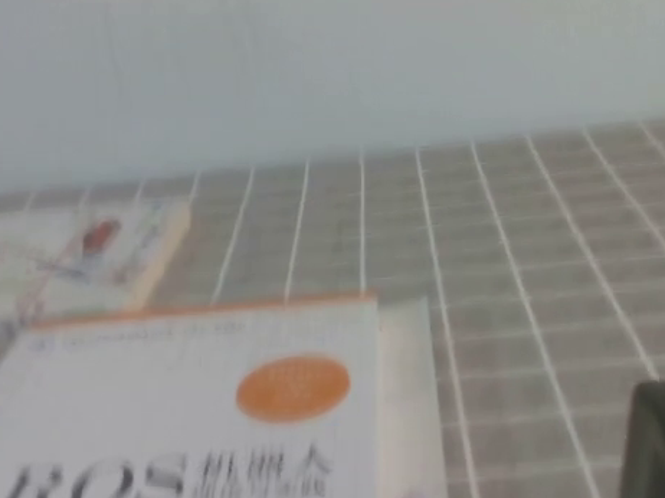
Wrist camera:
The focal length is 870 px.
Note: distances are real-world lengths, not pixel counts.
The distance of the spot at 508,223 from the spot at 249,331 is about 25 centimetres.
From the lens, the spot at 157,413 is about 38 centimetres away.
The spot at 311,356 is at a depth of 40 centimetres.
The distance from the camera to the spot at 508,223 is 61 centimetres.
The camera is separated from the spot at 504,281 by 53 centimetres.
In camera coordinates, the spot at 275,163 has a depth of 79 centimetres.
